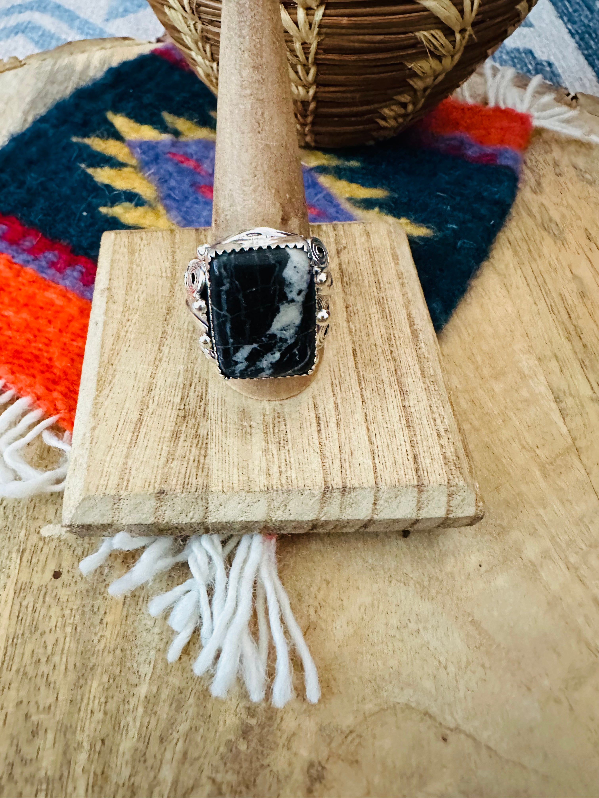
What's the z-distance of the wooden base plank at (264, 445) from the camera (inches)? 8.0 inches
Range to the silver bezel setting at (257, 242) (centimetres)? 19.2 centimetres
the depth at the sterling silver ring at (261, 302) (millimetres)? 194 millimetres
